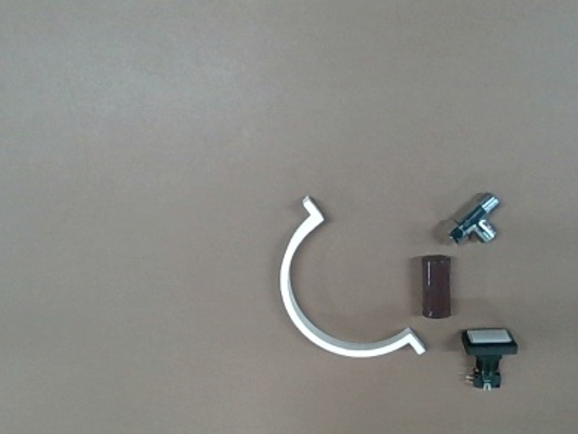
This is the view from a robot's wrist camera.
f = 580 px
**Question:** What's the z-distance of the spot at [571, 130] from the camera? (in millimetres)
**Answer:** I'd estimate 567 millimetres.

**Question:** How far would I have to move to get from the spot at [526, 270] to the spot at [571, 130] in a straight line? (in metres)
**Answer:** I'd say 0.145 metres.

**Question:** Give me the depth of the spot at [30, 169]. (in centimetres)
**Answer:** 62.6 centimetres.

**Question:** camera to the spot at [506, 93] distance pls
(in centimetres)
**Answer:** 56.8 centimetres, roughly.

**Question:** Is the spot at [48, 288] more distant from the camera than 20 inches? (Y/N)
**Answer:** Y

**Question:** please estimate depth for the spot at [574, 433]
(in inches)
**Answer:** That's 23.9 inches.

